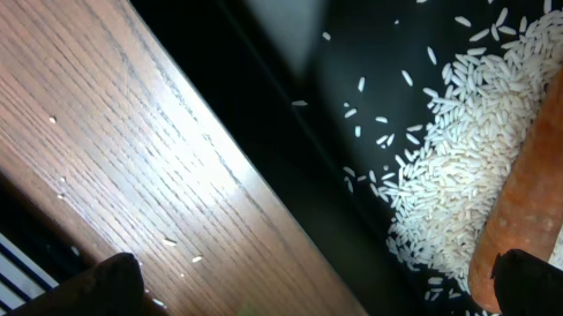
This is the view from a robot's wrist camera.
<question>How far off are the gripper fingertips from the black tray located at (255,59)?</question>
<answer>about 9.1 cm</answer>
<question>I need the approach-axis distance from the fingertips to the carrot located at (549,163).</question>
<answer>about 4.9 cm</answer>
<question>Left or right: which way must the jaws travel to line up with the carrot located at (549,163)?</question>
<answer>right</answer>
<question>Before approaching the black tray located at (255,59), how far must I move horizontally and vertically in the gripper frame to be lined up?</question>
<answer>left by 2.4 cm, up by 3.5 cm</answer>
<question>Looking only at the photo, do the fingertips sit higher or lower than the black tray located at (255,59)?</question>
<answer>lower</answer>
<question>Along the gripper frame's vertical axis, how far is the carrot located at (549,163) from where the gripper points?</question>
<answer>up by 0.5 cm</answer>
